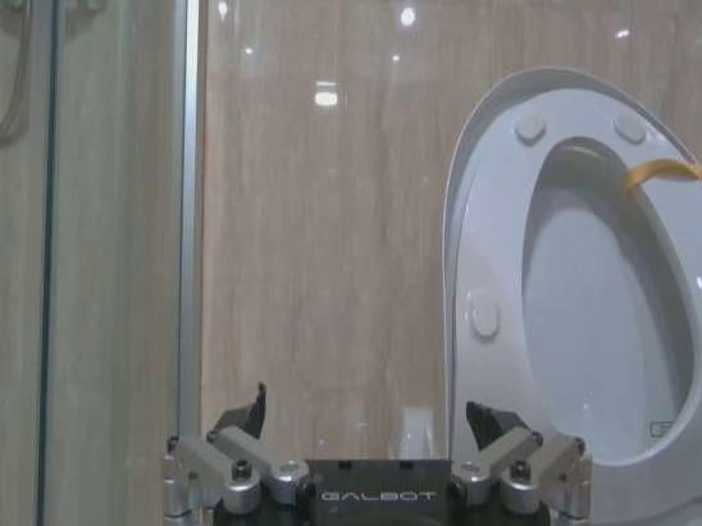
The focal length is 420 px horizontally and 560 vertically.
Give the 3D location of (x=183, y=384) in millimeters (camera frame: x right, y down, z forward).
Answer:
(-292, 159, 713)

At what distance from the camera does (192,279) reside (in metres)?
0.751

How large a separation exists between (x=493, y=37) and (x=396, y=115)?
0.804ft

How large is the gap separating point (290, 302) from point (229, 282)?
12.0 centimetres

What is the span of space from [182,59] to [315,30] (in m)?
0.263

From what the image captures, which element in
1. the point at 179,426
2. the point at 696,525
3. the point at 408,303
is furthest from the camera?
the point at 408,303

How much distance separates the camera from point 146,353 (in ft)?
2.130

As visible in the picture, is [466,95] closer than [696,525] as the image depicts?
No

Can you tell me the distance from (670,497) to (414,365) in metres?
0.437

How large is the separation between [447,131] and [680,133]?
0.479 m

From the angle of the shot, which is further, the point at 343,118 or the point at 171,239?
the point at 343,118

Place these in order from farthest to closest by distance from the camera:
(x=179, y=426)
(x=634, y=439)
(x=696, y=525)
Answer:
(x=179, y=426), (x=634, y=439), (x=696, y=525)

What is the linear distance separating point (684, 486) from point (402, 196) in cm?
55.5

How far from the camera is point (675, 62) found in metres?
0.869

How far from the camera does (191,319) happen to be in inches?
29.05

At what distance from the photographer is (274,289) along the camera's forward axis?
811 millimetres

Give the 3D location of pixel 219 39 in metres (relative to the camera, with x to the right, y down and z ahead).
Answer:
(-0.265, -0.336, 0.842)

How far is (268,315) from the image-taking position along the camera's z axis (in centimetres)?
80.5

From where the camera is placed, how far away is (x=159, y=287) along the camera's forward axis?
27.35 inches

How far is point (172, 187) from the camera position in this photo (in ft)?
2.397

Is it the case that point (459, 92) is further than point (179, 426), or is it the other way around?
point (459, 92)

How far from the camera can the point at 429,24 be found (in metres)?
0.874

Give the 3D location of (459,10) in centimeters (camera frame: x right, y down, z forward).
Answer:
(22.5, -39.6, 88.1)
